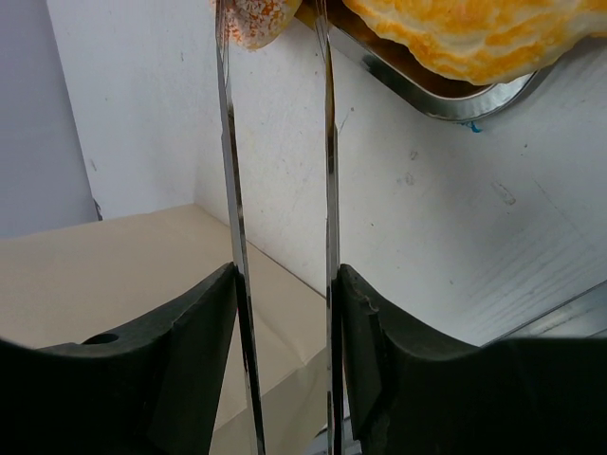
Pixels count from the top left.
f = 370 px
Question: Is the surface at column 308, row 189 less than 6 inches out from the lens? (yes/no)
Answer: no

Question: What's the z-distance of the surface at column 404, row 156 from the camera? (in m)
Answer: It's about 0.214 meters away.

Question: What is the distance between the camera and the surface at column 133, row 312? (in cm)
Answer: The depth is 28.5 centimeters.

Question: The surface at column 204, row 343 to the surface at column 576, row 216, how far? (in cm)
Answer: Around 16.4 centimeters, point to point.

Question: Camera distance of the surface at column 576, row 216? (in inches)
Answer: It's 6.4 inches away.

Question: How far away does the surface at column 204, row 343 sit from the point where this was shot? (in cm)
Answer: Roughly 10.2 centimeters from the viewpoint.

